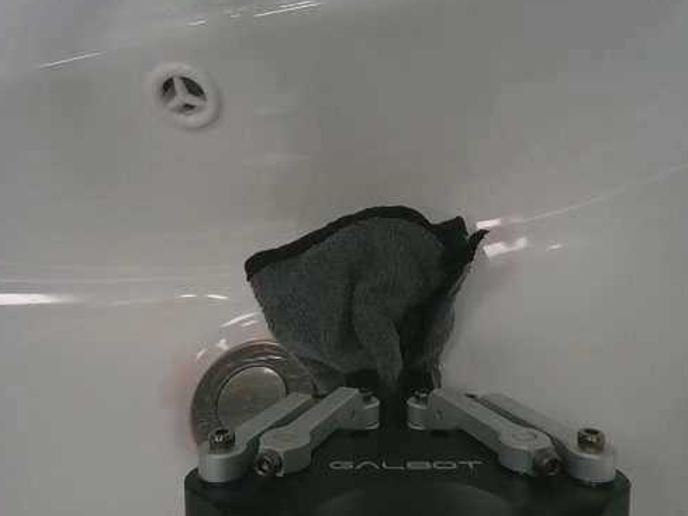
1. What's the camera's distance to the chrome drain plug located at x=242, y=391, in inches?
Maybe 10.6 inches.
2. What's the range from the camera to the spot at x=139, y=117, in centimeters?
Close to 24.1 centimeters.
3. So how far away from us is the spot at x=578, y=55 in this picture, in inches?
8.1 inches or so.
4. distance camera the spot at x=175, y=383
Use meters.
About 0.280 meters.
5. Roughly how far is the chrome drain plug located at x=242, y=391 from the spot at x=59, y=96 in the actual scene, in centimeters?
~15.6 centimeters
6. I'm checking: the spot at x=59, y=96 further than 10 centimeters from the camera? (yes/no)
yes
